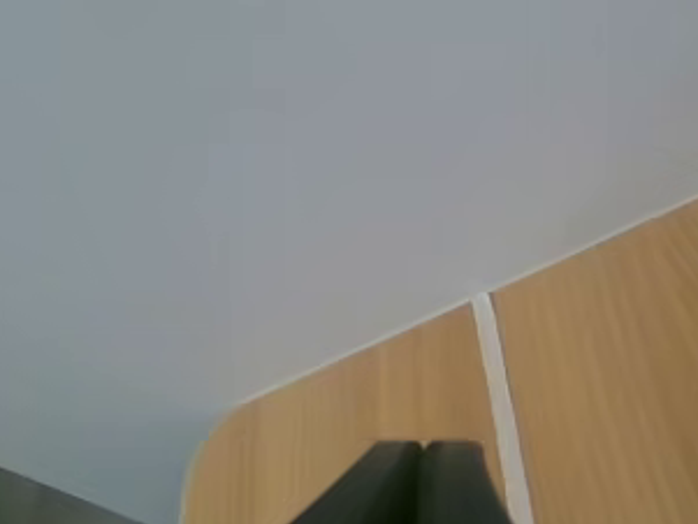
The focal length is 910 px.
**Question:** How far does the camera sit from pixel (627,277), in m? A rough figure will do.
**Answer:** ~0.47m

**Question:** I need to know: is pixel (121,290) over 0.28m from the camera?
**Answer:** Yep

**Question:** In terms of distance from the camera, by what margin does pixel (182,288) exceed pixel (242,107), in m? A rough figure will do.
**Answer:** ~0.09m

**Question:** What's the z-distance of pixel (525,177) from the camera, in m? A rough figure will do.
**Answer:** ~0.45m

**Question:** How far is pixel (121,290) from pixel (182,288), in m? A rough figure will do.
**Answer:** ~0.03m

